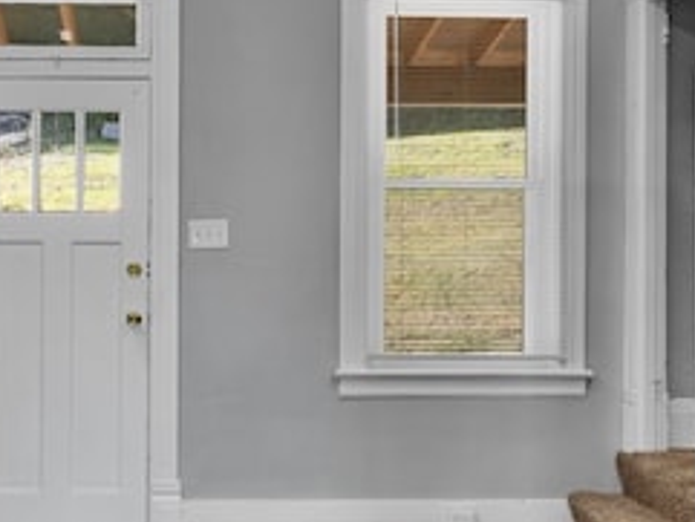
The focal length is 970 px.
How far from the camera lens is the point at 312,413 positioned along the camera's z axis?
13.6ft

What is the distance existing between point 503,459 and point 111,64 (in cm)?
233

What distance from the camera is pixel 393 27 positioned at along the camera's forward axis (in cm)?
416

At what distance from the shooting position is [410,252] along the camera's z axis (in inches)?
166

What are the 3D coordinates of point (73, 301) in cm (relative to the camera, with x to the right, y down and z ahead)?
(-113, 17, 388)

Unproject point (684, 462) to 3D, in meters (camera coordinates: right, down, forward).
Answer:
(1.29, 0.78, 4.17)

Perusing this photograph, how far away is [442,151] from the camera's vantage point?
13.9 feet

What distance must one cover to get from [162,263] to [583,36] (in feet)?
6.55

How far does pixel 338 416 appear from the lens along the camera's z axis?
4.15 meters

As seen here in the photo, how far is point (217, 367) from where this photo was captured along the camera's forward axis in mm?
4039

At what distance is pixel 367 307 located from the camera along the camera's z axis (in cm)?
415

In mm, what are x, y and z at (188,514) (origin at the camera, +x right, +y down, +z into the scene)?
(-663, 1040, 4000)

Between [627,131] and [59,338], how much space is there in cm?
251

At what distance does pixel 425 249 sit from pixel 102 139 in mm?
1437

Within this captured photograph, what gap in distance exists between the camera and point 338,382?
13.6 ft

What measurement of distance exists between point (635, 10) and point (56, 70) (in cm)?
241

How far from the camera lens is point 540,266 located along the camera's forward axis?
4.34 metres

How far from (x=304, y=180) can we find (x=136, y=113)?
75 cm
